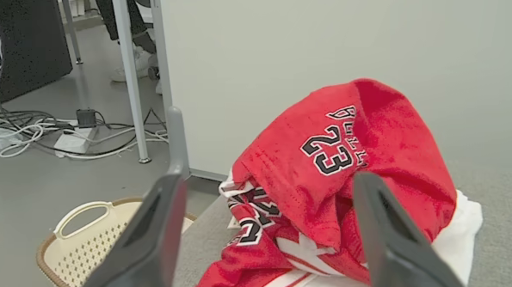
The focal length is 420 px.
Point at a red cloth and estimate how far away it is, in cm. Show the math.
Position in the image: (350, 131)
Opposite edges: (202, 277), (428, 130)
Size in the image = sqrt((428 - 202)^2 + (277 - 130)^2) = 270 px
Physical size ≈ 21.1 cm
Distance = focal length * physical size / size in the image = 420 * 21.1 / 270 = 32.8 cm
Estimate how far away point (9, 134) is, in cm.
151.0
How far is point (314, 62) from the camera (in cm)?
85.1
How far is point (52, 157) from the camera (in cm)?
142.4
